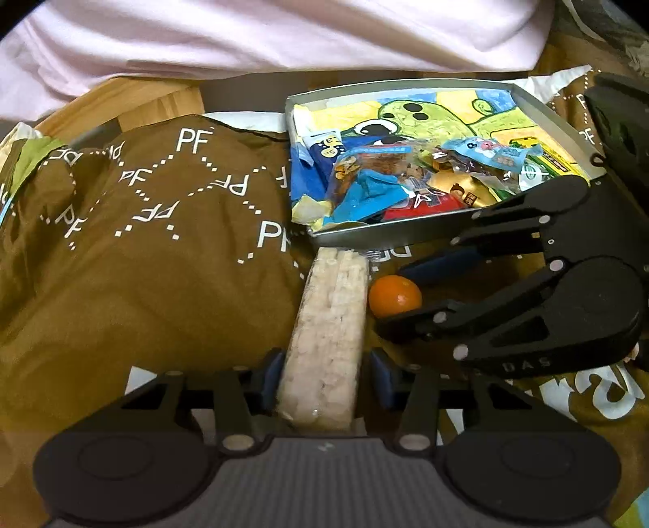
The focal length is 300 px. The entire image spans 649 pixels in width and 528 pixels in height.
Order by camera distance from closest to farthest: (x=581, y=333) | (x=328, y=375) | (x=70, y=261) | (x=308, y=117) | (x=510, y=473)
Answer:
(x=510, y=473), (x=581, y=333), (x=328, y=375), (x=70, y=261), (x=308, y=117)

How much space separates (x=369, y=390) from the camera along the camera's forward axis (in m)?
0.146

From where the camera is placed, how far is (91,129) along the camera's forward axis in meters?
0.277

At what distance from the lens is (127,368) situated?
0.362ft

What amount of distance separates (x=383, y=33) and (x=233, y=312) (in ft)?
1.253

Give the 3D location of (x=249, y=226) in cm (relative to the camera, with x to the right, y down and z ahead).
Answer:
(-5.9, -4.2, 22.0)

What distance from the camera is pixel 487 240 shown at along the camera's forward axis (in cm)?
16.2

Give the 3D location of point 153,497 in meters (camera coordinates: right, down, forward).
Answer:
(-0.032, 0.039, 0.037)

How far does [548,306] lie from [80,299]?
0.766 ft

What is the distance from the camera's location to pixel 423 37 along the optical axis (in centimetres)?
29.4

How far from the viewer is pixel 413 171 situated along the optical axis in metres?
0.224

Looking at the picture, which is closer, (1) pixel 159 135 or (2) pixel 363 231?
(2) pixel 363 231

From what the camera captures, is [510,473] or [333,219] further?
[333,219]

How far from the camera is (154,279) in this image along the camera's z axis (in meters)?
0.157

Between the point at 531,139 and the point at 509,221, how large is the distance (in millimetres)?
220

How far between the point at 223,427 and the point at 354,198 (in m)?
0.189

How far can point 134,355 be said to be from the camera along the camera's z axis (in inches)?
4.60

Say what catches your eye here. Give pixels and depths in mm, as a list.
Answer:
- rice cracker pack [324,336]: 142 mm
- tin tray [365,237]: 207 mm
- heaped brown quilt [142,244]: 171 mm
